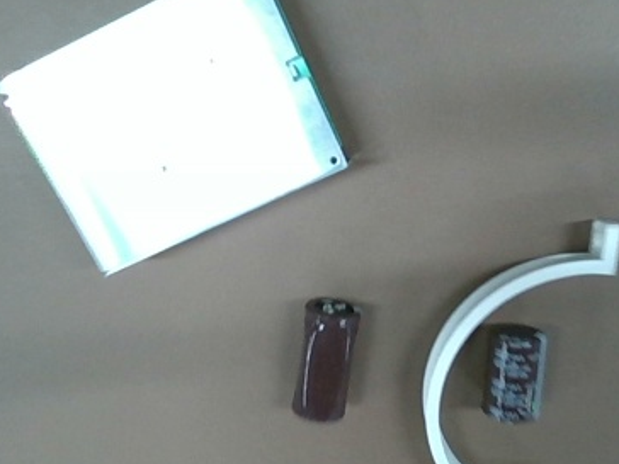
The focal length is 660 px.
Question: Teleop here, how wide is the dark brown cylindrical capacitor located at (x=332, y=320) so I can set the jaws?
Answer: 2.5 cm

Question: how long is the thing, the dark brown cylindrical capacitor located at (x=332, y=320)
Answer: 6.6 cm

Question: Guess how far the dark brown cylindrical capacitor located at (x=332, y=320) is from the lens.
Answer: 34.0 cm

